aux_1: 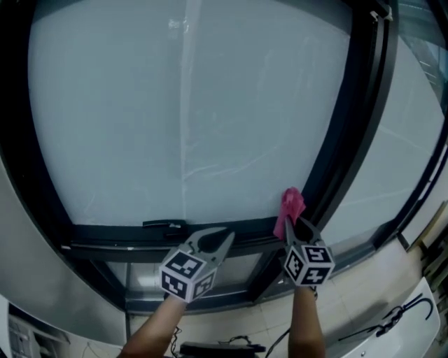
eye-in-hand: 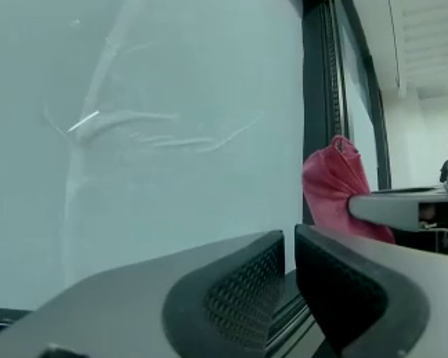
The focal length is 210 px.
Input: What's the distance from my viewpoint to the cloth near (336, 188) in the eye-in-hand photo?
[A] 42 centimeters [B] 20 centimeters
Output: B
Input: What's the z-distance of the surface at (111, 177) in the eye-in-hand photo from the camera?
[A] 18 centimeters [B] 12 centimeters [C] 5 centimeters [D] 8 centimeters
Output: A
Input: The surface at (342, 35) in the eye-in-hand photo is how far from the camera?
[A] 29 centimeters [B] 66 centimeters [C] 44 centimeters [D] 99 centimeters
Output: C
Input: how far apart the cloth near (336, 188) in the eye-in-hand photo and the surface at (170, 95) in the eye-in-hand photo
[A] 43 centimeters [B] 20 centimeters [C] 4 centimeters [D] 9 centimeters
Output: B
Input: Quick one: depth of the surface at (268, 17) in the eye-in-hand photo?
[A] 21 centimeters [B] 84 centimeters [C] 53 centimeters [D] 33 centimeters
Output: D
